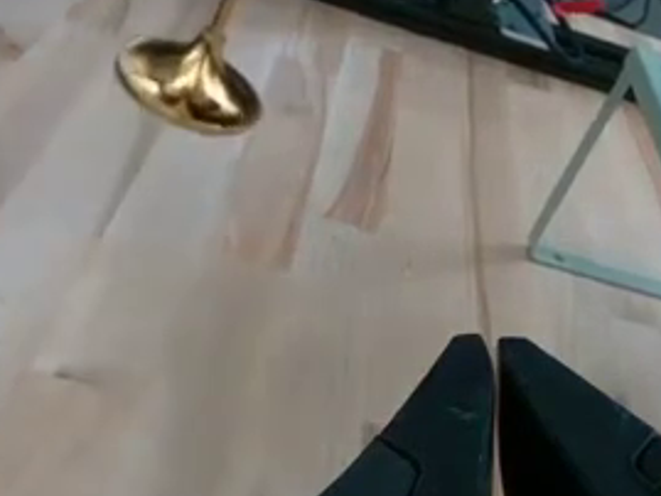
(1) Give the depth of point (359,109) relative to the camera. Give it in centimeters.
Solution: 52.1 cm.
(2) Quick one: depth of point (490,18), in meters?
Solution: 0.635 m.
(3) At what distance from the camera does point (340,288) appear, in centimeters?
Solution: 38.6 cm.
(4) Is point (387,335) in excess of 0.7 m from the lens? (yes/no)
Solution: No.
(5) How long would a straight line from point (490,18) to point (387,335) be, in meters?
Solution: 0.364 m.
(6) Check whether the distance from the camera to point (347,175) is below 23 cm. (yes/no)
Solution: No.
